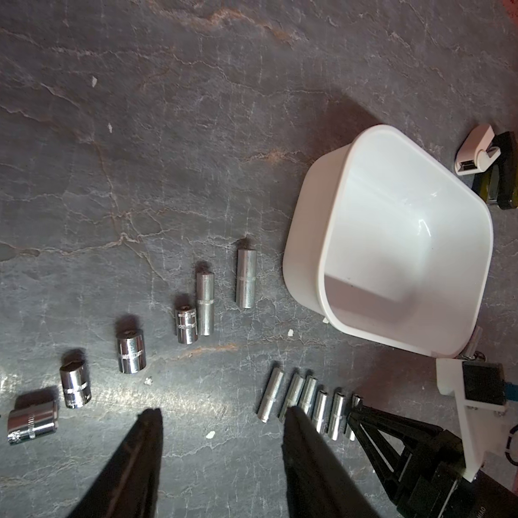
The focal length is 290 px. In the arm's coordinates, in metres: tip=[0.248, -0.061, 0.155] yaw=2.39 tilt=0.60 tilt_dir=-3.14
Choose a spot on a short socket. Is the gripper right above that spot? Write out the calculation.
Short socket: pixel (128, 339)
Spot straight below the gripper: (138, 313)
Error right in the image ≈ -0.010 m
Error up in the image ≈ -0.012 m
Image right, in the arm's axes = (cos(yaw), sin(yaw)) = (cos(2.39), sin(2.39)) = (-0.731, 0.683)
Image up, in the arm's axes = (-sin(yaw), cos(yaw)) = (-0.683, -0.731)
Move = error right · image right + error up · image up = -0.010 · (-0.731, 0.683) + (-0.012) · (-0.683, -0.731) = (0.016, 0.002) m
New position = tip + move = (0.248, -0.061) + (0.016, 0.002) = (0.264, -0.059) m
Distance to move = √(0.016² + 0.002²) = 0.016 m
Lined up (within 0.02 m)? 0.016 < 0.02, so yes
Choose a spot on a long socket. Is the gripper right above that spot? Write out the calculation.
Long socket: pixel (275, 382)
Spot straight below the gripper: (138, 313)
Error right in the image ≈ 0.125 m
Error up in the image ≈ -0.076 m
Image right, in the arm's axes = (cos(yaw), sin(yaw)) = (cos(2.39), sin(2.39)) = (-0.731, 0.683)
Image up, in the arm's axes = (-sin(yaw), cos(yaw)) = (-0.683, -0.731)
Move = error right · image right + error up · image up = 0.125 · (-0.731, 0.683) + (-0.076) · (-0.683, -0.731) = (-0.039, 0.141) m
New position = tip + move = (0.248, -0.061) + (-0.039, 0.141) = (0.209, 0.080) m
Distance to move = √((-0.039)² + 0.141²) = 0.146 m
Lined up (within 0.02 m)? 0.146 ≥ 0.02, so no
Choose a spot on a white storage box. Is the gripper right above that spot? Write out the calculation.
White storage box: pixel (390, 243)
Spot straight below the gripper: (138, 313)
Error right in the image ≈ 0.291 m
Error up in the image ≈ 0.046 m
Image right, in the arm's axes = (cos(yaw), sin(yaw)) = (cos(2.39), sin(2.39)) = (-0.731, 0.683)
Image up, in the arm's axes = (-sin(yaw), cos(yaw)) = (-0.683, -0.731)
Move = error right · image right + error up · image up = 0.291 · (-0.731, 0.683) + 0.046 · (-0.683, -0.731) = (-0.244, 0.165) m
New position = tip + move = (0.248, -0.061) + (-0.244, 0.165) = (0.004, 0.104) m
Distance to move = √((-0.244)² + 0.165²) = 0.295 m
Lined up (within 0.02 m)? 0.295 ≥ 0.02, so no
